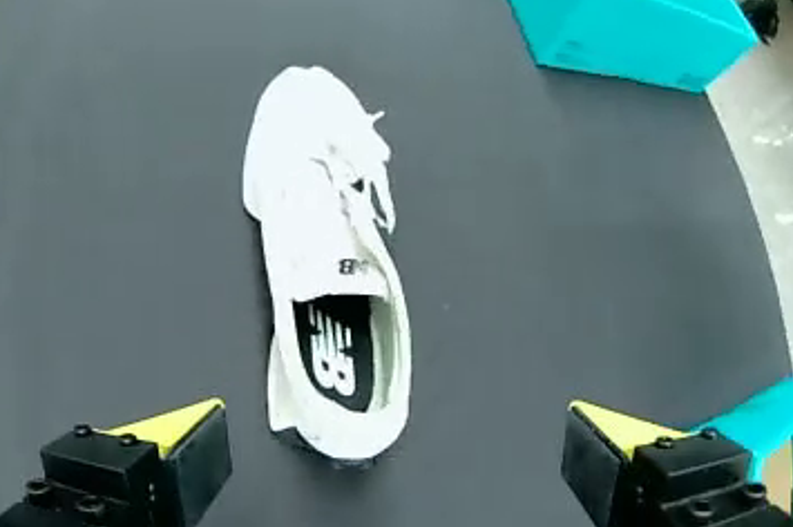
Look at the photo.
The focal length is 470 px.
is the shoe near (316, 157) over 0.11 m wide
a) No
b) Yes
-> a)
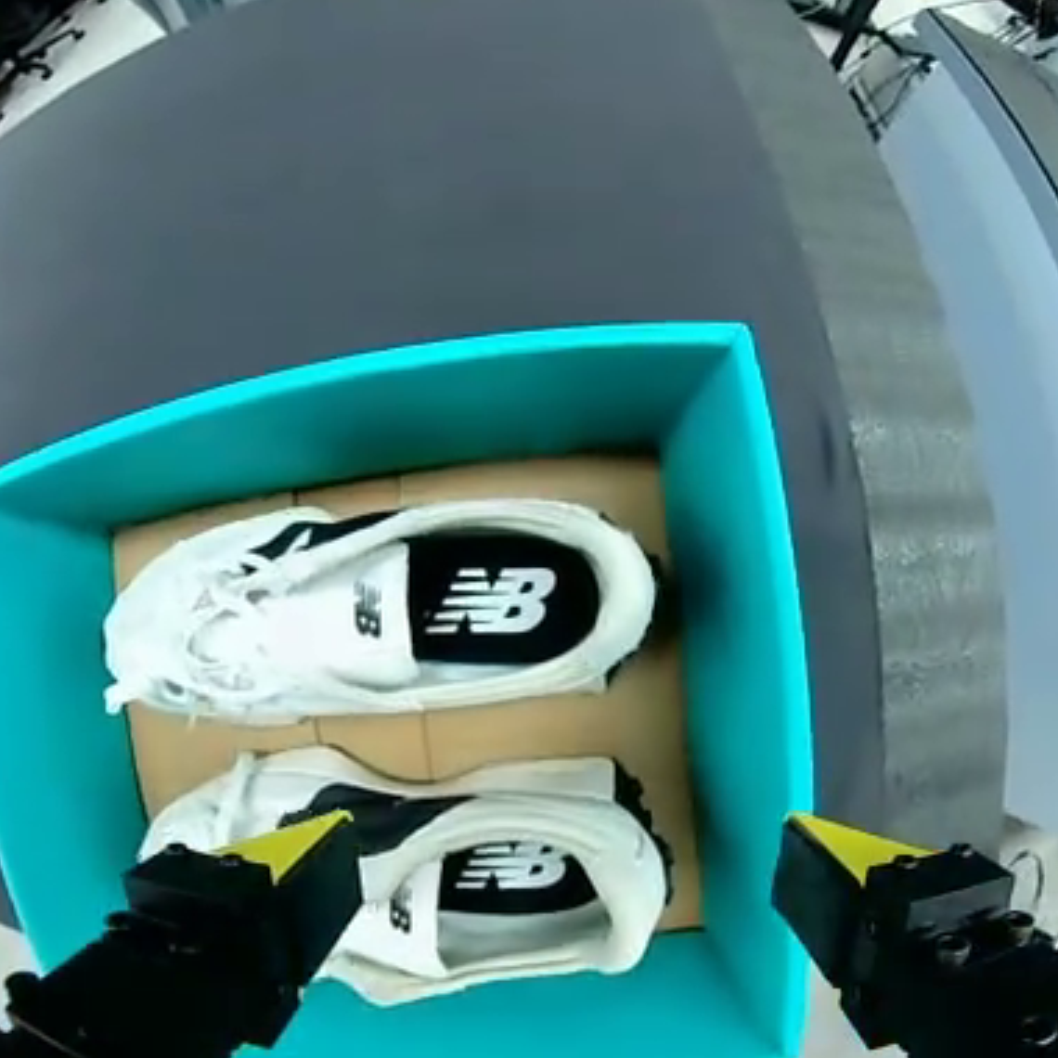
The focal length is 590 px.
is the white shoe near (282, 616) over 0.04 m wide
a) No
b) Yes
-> b)
